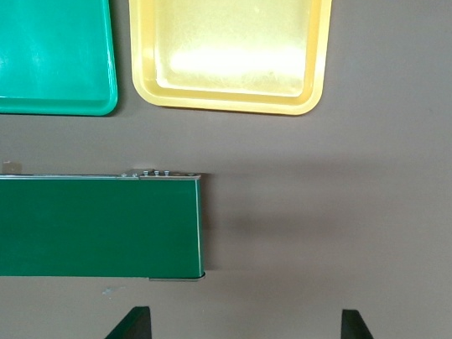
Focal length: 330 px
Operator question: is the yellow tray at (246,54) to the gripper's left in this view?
yes
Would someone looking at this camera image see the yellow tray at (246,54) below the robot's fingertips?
no
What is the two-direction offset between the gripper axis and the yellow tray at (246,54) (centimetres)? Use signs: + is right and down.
-2.0, -23.0
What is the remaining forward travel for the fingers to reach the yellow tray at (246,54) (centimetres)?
32.9
